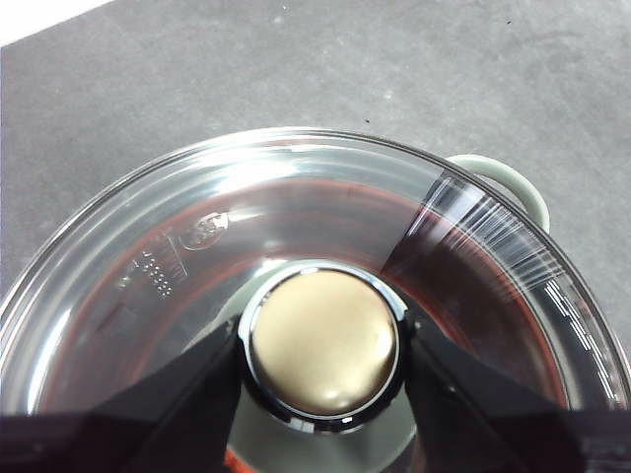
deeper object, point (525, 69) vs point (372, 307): point (525, 69)
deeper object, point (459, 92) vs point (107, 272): point (459, 92)
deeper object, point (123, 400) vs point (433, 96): point (433, 96)
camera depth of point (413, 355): 108 mm
